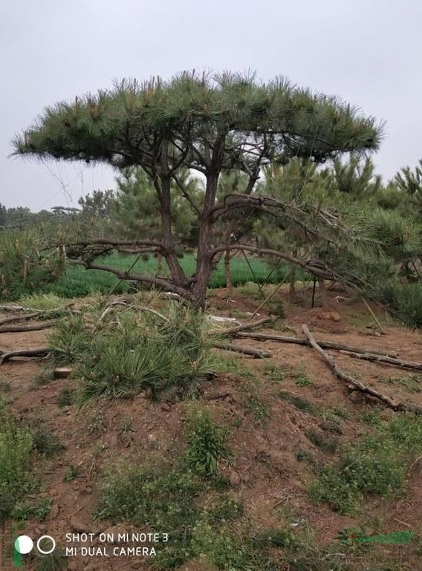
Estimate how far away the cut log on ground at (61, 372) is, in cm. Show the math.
Edge pixels: (52, 373), (72, 371)
Physical span ≈ 16.8 cm
Span in pixels = √((72 − 52)² + (373 − 371)²) = 20 px
Focal length ≈ 480 px
Depth = focal length × physical span ÷ span in pixels = 480 × 16.8 ÷ 20 = 403.2 cm
